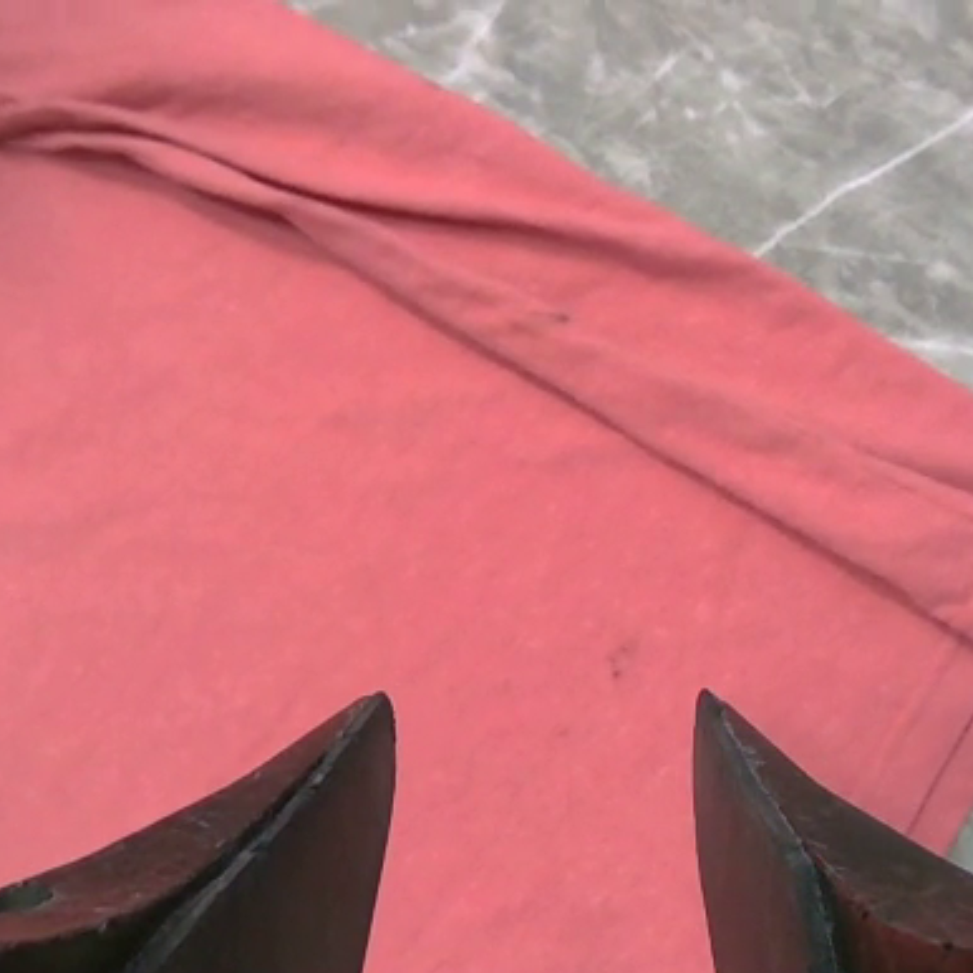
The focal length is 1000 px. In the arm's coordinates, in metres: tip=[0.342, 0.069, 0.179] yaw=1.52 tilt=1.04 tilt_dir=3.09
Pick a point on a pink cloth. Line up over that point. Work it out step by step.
Pink cloth: at (215, 389)
Going straight down, the gripper lands at: (571, 746)
Error right in the picture ≈ -0.119 m
Error up in the picture ≈ 0.118 m
Picture right, in the arm's axes = (cos(yaw), sin(yaw)) = (cos(1.52), sin(1.52)) = (0.051, 0.999)
Picture up, in the arm's axes = (-sin(yaw), cos(yaw)) = (-0.999, 0.051)
Move = error right × picture right + error up × picture up = -0.119 × (0.051, 0.999) + 0.118 × (-0.999, 0.051) = (-0.124, -0.113) m
Target = tip + move = (0.342, 0.069) + (-0.124, -0.113) = (0.218, -0.044) m
Length of the move = √((-0.124)² + (-0.113)²) = 0.168 m
Lined up to begin with (within 0.02 m)? 0.168 ≥ 0.02, so no
